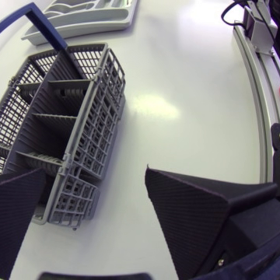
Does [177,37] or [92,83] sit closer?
[92,83]

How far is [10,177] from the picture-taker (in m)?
0.058

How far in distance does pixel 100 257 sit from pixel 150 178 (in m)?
0.183

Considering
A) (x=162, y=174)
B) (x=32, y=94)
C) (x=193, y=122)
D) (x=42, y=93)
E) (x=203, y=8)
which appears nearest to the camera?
(x=162, y=174)

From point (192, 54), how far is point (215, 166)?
227mm

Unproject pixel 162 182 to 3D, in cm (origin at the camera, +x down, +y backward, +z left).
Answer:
(2.2, -9.2, -1.2)

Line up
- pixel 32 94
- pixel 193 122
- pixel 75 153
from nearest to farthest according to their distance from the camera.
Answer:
pixel 75 153
pixel 32 94
pixel 193 122

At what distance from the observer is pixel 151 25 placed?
384mm

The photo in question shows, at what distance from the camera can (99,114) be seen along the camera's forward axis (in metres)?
0.205

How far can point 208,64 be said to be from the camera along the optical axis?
31.0 centimetres

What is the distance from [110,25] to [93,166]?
35.0 centimetres

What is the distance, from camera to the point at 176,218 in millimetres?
80

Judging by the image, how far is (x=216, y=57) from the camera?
0.316 metres

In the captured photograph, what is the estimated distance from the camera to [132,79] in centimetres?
32.0

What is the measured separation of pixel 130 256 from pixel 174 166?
0.138 metres

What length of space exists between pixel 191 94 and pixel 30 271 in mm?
411

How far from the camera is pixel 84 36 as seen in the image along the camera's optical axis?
0.411m

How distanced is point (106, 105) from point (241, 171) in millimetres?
217

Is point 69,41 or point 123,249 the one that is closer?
point 123,249

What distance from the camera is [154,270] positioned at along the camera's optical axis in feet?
0.630

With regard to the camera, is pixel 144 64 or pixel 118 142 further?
pixel 144 64

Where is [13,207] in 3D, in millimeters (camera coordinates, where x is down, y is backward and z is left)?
(30, -55, 50)

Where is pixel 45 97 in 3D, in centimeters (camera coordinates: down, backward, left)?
(-5.5, -19.9, 12.0)
